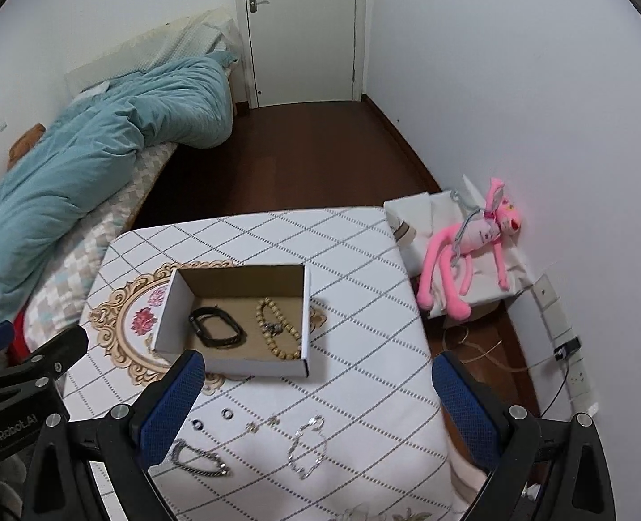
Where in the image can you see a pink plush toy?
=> [468, 247]
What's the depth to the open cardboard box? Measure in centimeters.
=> 28.8 centimeters
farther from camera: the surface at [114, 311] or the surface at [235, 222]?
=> the surface at [235, 222]
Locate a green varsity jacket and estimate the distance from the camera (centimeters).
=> not in the image
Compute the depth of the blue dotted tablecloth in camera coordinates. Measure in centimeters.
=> not in view
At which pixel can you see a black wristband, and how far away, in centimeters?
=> [216, 326], 35.3 centimeters
